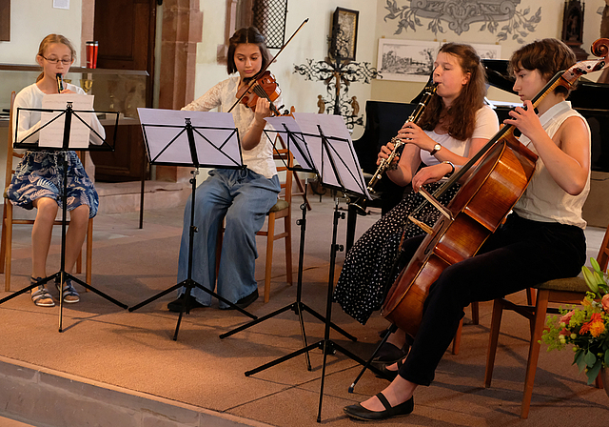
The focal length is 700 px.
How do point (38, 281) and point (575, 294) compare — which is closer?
point (575, 294)

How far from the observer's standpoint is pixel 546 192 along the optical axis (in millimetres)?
2311

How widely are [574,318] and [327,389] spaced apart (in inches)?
34.6

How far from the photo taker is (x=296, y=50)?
23.8 feet

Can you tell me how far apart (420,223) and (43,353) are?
145 cm

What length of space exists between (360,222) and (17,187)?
312 centimetres

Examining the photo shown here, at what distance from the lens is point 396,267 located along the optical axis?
2.67m

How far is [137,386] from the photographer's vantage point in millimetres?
2330

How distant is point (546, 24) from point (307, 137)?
20.8 ft

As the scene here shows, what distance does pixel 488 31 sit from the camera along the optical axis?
8.03 metres

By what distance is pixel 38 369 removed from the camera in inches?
95.8

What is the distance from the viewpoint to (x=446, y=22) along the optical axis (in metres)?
8.13

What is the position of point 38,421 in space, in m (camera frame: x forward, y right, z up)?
(2.47, -0.94, -0.73)

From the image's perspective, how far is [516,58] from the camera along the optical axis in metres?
2.38

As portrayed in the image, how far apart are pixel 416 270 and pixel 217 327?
1.06 meters

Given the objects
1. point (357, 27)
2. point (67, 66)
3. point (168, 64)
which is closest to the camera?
point (67, 66)

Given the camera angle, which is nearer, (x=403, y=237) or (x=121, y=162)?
(x=403, y=237)

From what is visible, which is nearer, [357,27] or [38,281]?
[38,281]

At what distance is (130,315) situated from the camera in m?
3.07

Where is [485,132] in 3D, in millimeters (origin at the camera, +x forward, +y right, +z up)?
(2787, 720, 323)

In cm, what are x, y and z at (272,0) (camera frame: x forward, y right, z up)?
(662, -30, 201)

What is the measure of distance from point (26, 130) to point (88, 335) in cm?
100

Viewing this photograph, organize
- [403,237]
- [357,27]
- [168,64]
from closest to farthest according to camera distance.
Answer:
[403,237], [168,64], [357,27]
